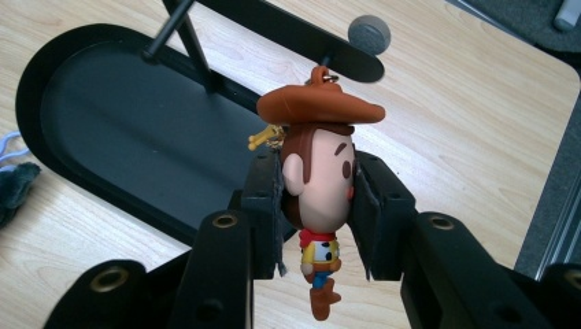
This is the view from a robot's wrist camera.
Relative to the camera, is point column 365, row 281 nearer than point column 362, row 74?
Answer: No.
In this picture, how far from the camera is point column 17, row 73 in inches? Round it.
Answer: 12 inches.
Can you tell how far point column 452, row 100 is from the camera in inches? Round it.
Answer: 13 inches.
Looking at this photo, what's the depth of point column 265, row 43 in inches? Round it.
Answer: 13 inches.
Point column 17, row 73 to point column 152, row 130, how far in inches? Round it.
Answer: 6 inches.
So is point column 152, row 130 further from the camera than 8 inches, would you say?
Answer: Yes.
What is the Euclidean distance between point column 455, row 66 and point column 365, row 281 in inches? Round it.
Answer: 10 inches.
